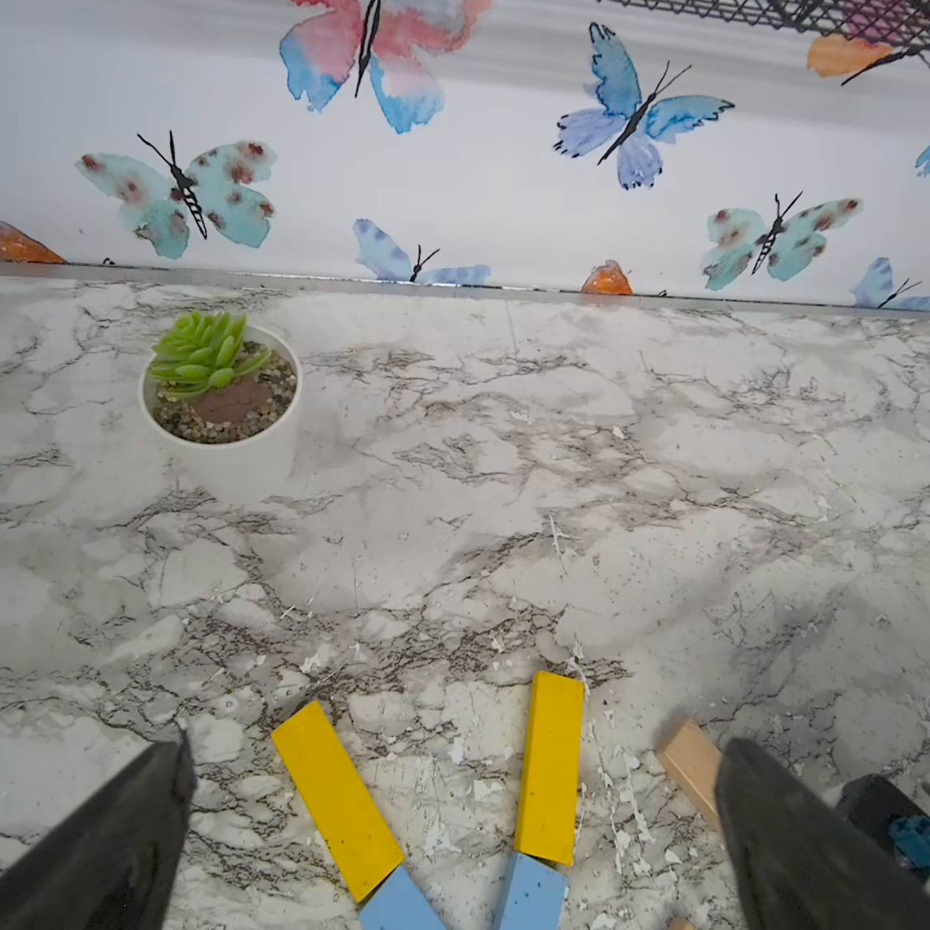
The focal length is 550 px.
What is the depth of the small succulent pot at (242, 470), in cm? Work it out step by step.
Physical span ≈ 9.0 cm
Edge pixels: (139, 397), (300, 418)
Span in the image = sqrt((300 - 139)^2 + (418 - 397)^2) = 162 px
Distance = focal length * physical span / span in the image = 550 * 9.0 / 162 = 30.6 cm
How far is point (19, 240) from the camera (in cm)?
46.8
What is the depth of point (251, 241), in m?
0.492
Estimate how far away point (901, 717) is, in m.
0.375
